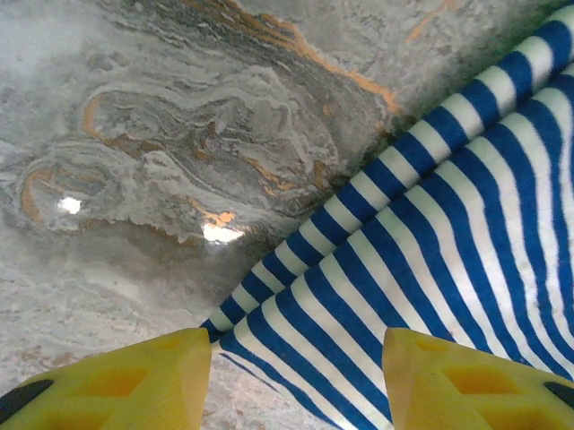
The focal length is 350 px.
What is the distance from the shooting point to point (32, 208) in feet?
0.274

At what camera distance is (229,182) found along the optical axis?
0.090 m

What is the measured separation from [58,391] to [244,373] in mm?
79

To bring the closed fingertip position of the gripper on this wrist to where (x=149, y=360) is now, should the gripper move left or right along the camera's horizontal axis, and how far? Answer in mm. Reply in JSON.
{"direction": "left", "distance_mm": 30}

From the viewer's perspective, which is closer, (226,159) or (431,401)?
(431,401)

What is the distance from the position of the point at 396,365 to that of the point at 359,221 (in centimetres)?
3.6

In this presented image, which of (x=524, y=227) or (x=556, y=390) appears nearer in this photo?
(x=556, y=390)

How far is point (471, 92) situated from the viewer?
0.281 feet

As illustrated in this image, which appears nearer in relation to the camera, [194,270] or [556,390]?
[556,390]

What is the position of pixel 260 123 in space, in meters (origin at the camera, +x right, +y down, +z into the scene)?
(-0.007, -0.022, 0.084)

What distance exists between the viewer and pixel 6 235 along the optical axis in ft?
0.281

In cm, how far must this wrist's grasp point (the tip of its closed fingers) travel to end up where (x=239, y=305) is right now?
2.1

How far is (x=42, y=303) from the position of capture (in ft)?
0.321

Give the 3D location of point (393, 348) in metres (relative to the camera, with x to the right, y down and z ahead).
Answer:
(0.024, 0.032, 0.084)

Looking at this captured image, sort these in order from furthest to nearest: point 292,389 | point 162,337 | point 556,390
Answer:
point 292,389, point 162,337, point 556,390

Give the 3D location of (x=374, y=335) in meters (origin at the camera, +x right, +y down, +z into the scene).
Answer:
(0.024, 0.035, 0.101)

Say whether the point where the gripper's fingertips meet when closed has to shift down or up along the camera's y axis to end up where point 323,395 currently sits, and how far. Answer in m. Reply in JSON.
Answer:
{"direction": "down", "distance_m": 0.022}

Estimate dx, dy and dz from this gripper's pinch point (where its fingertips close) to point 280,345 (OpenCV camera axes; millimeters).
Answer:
(-4, 2, 7)

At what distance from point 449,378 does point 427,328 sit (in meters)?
0.039

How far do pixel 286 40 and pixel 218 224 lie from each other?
4.9 cm

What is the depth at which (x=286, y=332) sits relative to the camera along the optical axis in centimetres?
9.8

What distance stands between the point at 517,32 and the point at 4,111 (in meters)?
0.118

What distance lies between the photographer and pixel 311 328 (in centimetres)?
9.8

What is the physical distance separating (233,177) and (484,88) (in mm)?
66

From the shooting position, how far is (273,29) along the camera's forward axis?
0.074 meters

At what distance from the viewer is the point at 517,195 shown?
0.295 feet

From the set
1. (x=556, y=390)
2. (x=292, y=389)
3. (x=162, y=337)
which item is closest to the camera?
(x=556, y=390)
